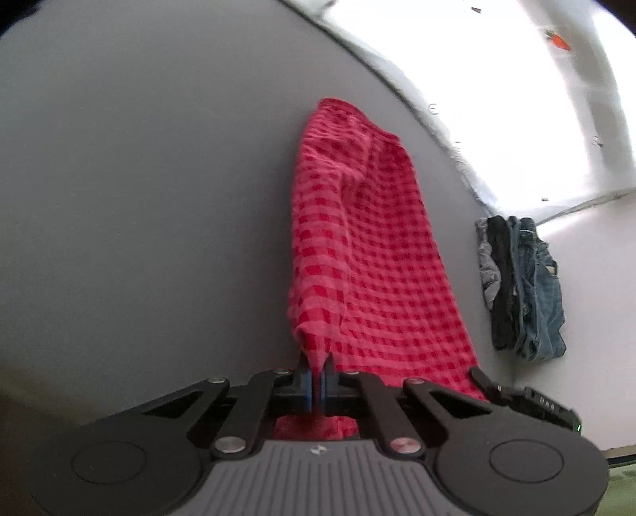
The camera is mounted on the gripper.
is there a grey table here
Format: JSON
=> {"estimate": true}
